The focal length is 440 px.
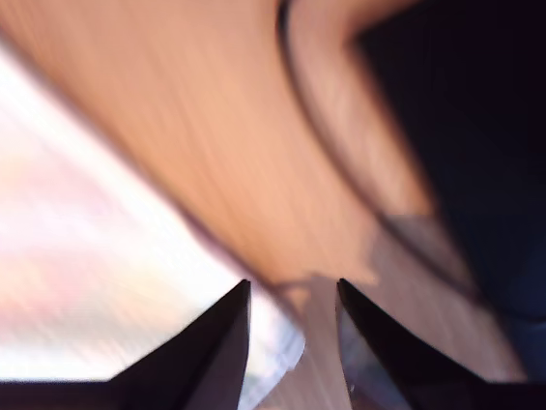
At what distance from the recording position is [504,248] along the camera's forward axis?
182 mm

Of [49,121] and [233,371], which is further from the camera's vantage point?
[49,121]

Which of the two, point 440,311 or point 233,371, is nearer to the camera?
point 233,371

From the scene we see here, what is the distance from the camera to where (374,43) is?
19.3 centimetres

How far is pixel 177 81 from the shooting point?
0.20m

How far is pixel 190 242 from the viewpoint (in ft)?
0.63

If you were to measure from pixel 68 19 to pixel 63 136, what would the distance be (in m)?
0.05

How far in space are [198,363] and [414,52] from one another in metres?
0.16

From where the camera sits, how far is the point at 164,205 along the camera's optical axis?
19.4cm

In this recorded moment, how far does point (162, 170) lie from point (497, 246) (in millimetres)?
147

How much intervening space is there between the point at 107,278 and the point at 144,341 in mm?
32

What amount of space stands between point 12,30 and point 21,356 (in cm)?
14.4

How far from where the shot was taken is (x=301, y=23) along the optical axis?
0.20 m

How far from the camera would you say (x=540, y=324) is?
17.8 cm

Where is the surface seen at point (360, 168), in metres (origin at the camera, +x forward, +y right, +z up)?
(0.194, 0.039, 0.016)

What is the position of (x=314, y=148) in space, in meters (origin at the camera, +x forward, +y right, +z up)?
(0.195, 0.019, 0.025)

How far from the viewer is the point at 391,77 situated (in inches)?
7.51

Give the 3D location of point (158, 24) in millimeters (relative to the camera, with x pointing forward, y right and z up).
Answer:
(201, -52, 82)

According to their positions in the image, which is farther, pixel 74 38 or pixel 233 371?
pixel 74 38

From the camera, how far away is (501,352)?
0.18m

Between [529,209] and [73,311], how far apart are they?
19.8 centimetres
